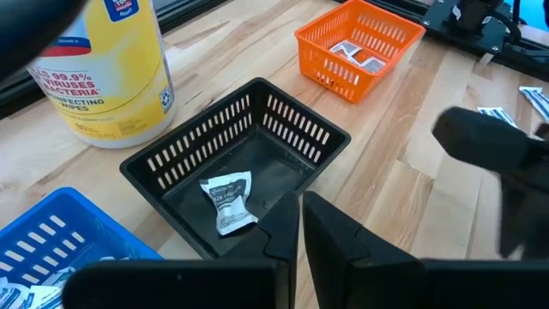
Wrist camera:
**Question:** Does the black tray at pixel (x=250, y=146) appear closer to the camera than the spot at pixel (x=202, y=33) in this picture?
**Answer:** Yes

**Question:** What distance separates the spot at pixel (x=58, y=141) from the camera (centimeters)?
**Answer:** 28.0 centimeters

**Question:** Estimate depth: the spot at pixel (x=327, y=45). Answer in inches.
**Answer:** 16.3 inches

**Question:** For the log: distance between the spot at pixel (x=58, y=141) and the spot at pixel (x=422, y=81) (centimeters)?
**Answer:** 46.1 centimeters

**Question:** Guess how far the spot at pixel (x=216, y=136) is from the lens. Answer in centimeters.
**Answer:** 27.2 centimeters

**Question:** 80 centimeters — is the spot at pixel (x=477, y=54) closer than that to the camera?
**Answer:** Yes

